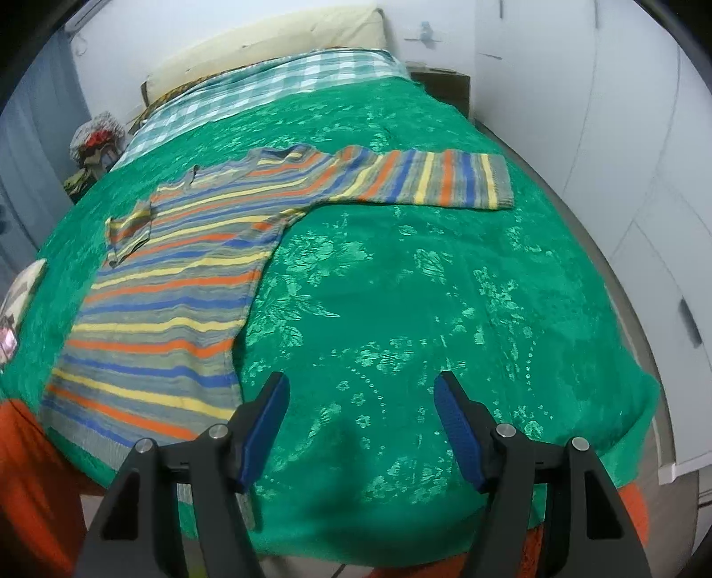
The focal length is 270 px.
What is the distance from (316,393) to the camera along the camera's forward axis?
0.19 metres

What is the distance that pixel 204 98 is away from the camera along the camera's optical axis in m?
1.06

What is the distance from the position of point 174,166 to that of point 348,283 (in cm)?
70.2

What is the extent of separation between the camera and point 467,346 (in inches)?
7.19

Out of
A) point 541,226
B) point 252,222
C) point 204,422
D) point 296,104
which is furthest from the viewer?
point 296,104

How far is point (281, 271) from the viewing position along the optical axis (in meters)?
0.26

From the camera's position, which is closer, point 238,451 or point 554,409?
point 238,451

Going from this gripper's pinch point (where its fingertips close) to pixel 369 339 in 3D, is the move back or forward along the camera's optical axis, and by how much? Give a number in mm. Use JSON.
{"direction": "forward", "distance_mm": 74}

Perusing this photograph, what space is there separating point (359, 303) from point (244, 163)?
0.40 m

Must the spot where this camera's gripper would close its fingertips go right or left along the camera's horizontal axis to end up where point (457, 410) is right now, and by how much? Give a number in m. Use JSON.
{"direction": "right", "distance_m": 0.034}

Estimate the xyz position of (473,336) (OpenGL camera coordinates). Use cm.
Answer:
(8.3, -2.4, -18.6)

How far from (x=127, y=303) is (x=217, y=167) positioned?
1.094 ft

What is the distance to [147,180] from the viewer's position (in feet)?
1.85

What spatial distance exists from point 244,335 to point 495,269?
229 mm

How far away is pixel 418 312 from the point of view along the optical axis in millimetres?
208

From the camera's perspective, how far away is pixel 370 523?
0.13 meters

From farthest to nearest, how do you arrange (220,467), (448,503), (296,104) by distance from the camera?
1. (296,104)
2. (448,503)
3. (220,467)

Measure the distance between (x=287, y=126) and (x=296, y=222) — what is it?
441mm

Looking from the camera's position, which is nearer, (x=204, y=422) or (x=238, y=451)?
(x=238, y=451)

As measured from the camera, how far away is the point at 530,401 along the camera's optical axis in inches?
5.73

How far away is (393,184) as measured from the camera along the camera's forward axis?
1.028ft

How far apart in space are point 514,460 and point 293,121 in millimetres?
760

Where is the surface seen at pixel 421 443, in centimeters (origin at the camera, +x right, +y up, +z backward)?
(3.9, -9.0, -15.5)

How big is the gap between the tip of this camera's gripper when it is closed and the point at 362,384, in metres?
0.06

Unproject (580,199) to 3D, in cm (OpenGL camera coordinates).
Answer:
(94.8, 44.9, -82.7)

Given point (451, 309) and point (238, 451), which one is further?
point (451, 309)

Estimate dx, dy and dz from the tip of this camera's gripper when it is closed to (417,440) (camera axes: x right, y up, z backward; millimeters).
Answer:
(36, -52, -28)
